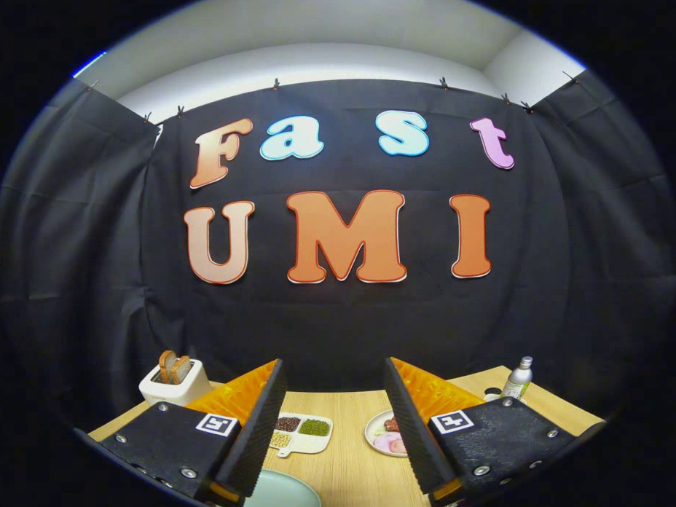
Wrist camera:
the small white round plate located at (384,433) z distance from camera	14.9 in.
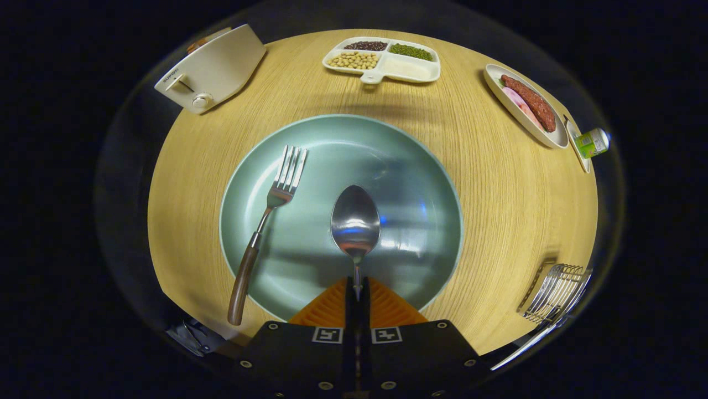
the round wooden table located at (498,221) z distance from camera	6.1 in.
